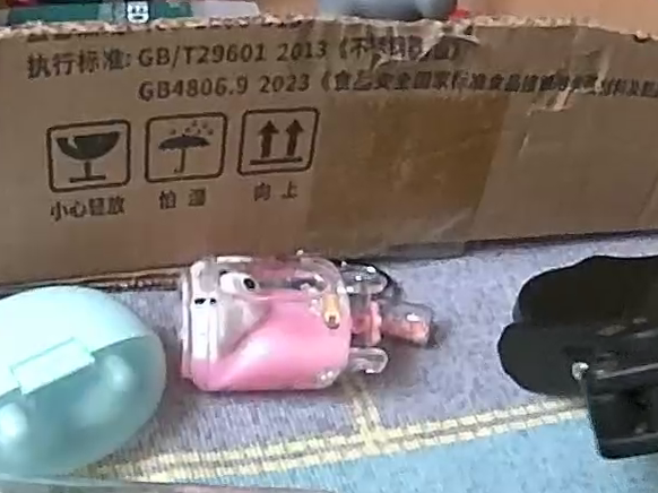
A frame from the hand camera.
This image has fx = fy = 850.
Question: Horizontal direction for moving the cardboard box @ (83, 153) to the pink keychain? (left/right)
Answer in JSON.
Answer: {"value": "right"}

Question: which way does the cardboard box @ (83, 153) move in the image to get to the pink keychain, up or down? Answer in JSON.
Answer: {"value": "down"}

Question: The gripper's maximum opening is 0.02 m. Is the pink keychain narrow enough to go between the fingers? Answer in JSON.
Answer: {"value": false}

